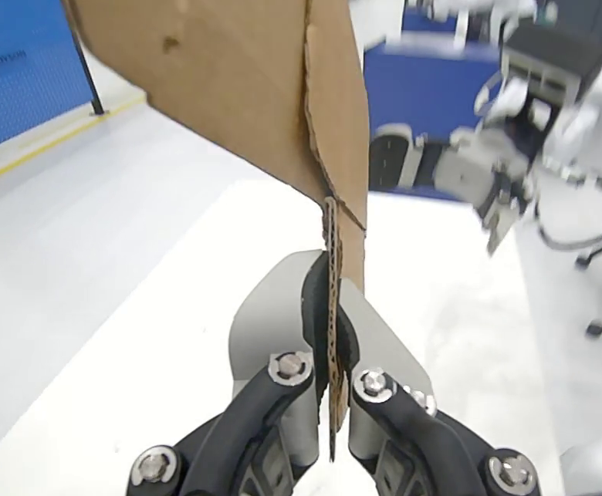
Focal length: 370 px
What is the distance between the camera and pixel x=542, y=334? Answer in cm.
128.5
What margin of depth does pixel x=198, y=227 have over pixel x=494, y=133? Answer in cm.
39.0
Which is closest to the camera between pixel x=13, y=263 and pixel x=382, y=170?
pixel x=382, y=170
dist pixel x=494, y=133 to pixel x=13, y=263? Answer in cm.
224.0
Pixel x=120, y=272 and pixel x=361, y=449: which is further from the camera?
pixel x=120, y=272
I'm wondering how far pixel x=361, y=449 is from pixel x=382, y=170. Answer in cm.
29.0
